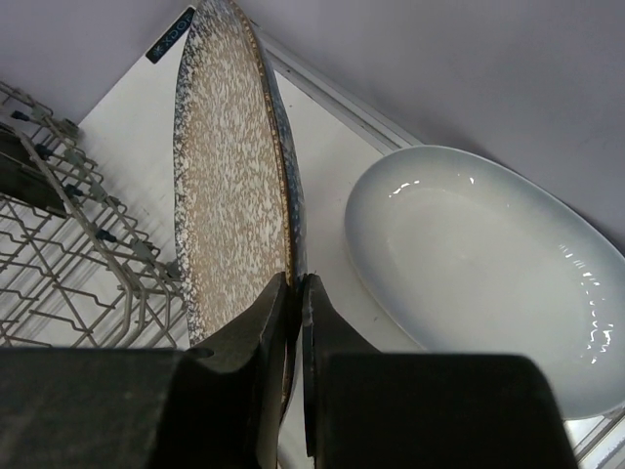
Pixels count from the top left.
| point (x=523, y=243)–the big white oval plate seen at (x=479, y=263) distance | 48 millimetres |
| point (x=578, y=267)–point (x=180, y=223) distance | 374 millimetres |
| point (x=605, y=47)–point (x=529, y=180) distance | 185 millimetres |
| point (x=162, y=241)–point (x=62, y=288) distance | 166 millimetres |
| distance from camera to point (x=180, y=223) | 276 millimetres |
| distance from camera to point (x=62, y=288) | 545 millimetres |
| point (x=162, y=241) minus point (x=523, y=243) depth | 138 millimetres |
